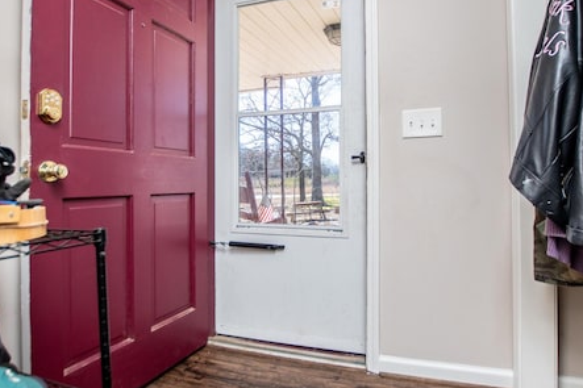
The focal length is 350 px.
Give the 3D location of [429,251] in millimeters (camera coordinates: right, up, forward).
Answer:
(599, -247, 1486)

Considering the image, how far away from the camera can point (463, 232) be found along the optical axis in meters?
1.44

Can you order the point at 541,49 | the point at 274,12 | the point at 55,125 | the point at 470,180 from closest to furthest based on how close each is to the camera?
the point at 541,49, the point at 55,125, the point at 470,180, the point at 274,12

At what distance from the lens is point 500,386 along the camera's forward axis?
1.39m

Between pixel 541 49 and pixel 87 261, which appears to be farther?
pixel 87 261

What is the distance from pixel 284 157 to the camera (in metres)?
1.84

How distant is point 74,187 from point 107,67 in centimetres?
46

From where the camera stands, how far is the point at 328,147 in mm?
1747

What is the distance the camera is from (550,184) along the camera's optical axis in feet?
2.93

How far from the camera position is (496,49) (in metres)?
1.37

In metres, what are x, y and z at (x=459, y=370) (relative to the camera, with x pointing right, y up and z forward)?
(0.71, -0.73, 1.45)

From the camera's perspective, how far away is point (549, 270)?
1.12 metres

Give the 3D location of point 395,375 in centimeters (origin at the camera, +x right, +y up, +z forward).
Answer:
(46, -79, 154)

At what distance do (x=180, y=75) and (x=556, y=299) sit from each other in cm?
182

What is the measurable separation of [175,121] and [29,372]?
3.46ft

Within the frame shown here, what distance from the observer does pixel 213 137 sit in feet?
6.38

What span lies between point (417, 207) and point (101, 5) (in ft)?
4.79

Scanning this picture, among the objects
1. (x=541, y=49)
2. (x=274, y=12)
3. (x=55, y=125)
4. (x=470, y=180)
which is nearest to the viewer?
(x=541, y=49)

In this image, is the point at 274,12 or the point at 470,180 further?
the point at 274,12

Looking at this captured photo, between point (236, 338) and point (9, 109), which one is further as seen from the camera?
point (236, 338)

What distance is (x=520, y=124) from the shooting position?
1.27m

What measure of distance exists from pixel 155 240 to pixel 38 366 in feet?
1.85

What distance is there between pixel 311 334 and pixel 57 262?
1.15 metres
